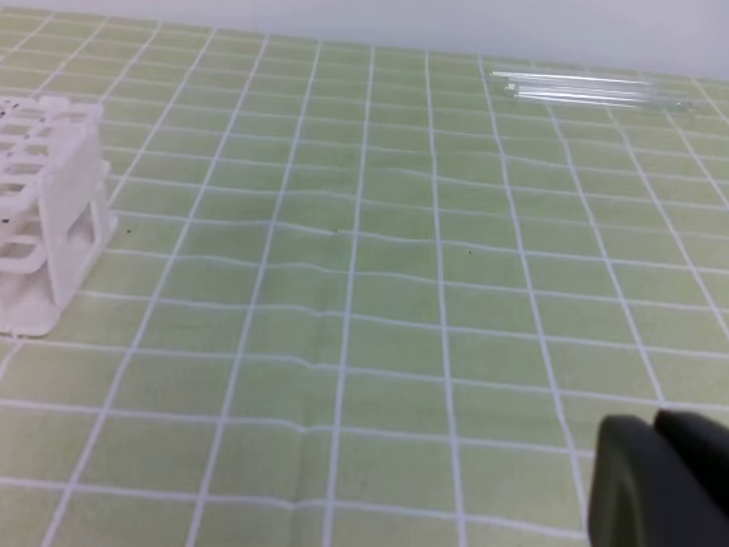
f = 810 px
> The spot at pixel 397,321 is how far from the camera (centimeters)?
Its depth is about 39 centimeters.
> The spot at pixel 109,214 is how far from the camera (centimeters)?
Its depth is about 42 centimeters.
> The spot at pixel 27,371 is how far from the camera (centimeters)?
Its depth is about 33 centimeters.
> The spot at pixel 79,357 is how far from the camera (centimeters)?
Its depth is about 34 centimeters.
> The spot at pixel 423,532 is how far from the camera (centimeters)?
Its depth is about 28 centimeters.
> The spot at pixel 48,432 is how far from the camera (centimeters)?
Its depth is about 30 centimeters.
